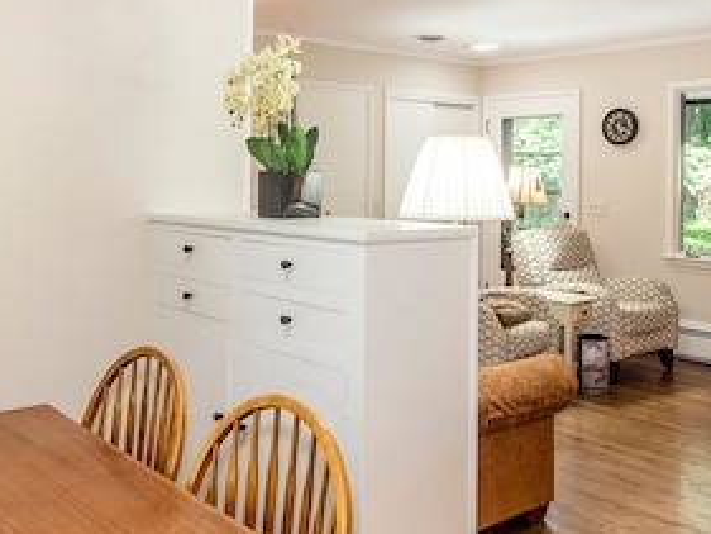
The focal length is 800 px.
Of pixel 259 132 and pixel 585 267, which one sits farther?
pixel 585 267

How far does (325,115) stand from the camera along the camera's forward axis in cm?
619

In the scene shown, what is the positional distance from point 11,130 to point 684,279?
5.24 meters

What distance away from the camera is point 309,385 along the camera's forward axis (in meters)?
2.25

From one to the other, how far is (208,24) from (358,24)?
2.67m

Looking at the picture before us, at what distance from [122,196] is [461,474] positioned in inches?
58.6

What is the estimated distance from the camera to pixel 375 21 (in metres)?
5.42

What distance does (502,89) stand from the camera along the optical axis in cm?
732

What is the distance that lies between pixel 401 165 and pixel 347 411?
4877 mm

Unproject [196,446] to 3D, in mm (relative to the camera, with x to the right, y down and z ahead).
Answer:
(-557, 611, 2794)

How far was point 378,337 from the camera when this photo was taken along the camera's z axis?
83.2 inches

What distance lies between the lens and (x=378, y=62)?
258 inches

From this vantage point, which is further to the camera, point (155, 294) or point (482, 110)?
point (482, 110)

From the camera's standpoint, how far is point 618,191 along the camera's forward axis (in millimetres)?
6591

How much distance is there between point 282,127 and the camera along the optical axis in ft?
8.89

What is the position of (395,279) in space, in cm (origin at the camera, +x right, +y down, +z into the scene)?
(10, 3, 214)

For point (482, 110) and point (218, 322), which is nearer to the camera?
point (218, 322)

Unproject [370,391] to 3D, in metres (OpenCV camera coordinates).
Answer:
(0.03, 0.31, 2.11)

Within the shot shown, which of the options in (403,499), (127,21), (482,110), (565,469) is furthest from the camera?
(482,110)

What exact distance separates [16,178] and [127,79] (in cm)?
54

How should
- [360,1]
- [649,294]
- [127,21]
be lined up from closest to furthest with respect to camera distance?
[127,21]
[360,1]
[649,294]

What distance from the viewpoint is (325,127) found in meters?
6.19

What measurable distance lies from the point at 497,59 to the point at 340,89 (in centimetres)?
177
